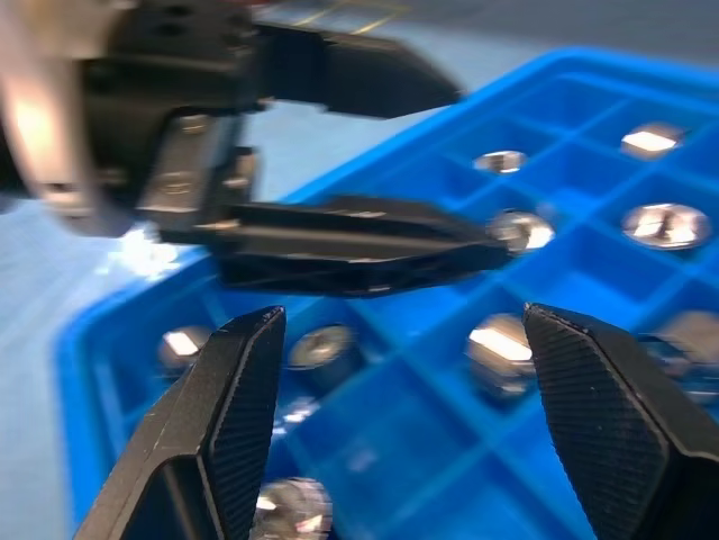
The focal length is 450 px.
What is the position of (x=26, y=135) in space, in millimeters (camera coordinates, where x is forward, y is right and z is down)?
(95, -71, -29)

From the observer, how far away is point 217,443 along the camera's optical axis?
0.063 metres

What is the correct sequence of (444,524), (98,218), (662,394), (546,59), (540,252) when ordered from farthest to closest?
1. (546,59)
2. (540,252)
3. (444,524)
4. (98,218)
5. (662,394)

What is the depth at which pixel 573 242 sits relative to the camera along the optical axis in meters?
0.208

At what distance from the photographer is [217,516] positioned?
0.063 meters

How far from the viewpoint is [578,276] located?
0.217 m

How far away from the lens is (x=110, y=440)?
151 mm

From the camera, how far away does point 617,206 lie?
0.688ft

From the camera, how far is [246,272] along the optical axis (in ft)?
0.346

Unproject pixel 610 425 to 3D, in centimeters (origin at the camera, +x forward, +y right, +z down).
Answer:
(7.0, 4.1, 2.5)

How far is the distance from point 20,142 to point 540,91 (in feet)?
0.854

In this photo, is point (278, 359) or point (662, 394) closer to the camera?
point (662, 394)

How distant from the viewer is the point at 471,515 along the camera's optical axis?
15.4 centimetres

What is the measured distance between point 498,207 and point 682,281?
8.8cm

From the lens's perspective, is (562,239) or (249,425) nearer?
(249,425)

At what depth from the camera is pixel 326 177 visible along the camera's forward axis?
0.230 meters

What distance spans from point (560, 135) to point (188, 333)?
218 millimetres

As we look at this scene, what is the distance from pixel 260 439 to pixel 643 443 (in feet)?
0.199

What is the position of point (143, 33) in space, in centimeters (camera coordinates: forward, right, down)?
(10.3, -5.0, -5.6)

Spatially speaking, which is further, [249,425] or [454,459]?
[454,459]

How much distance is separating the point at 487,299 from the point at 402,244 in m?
0.101

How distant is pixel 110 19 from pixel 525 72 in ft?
0.739

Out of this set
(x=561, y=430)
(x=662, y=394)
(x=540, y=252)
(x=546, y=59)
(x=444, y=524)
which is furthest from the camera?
(x=546, y=59)
